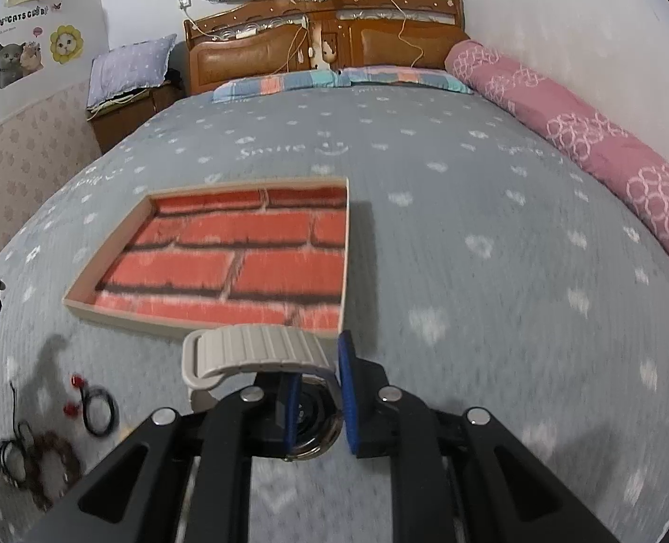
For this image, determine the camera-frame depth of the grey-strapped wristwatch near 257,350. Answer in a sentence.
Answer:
The depth is 3.5in.
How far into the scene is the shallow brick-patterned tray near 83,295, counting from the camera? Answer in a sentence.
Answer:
The shallow brick-patterned tray near 83,295 sits about 10.4in away.
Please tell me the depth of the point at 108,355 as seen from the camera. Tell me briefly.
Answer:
Approximately 8.7in.
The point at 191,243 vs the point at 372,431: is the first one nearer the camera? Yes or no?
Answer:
no
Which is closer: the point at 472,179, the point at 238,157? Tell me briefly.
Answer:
Closer: the point at 472,179
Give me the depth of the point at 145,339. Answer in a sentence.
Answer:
That's 9.4in.
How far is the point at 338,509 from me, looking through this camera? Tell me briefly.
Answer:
Looks like 5.6in.
